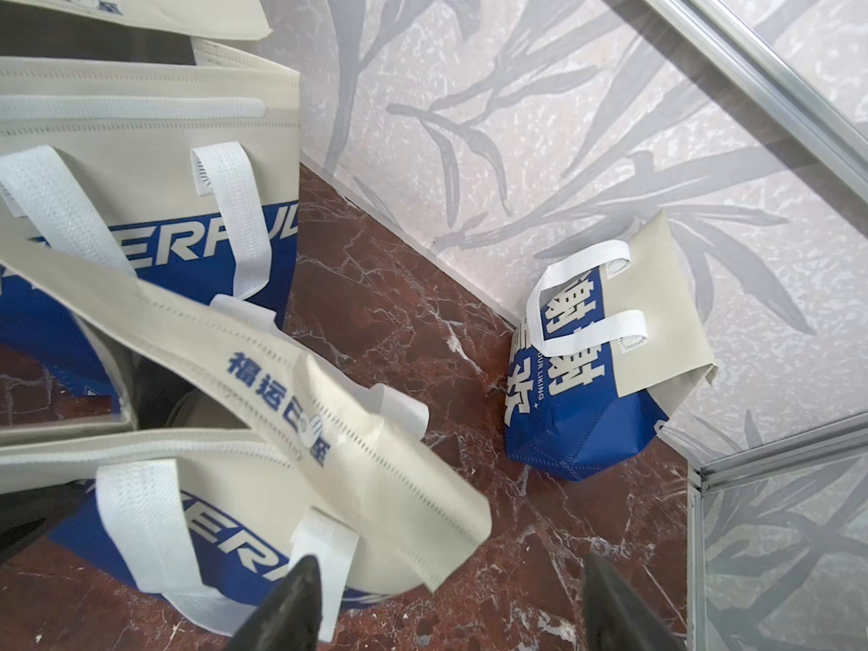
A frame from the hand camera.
- width of the takeout bag located at (610, 354) in scene: 22.4 cm
- farthest of the white strap located at (33, 179) and the takeout bag located at (610, 354): the takeout bag
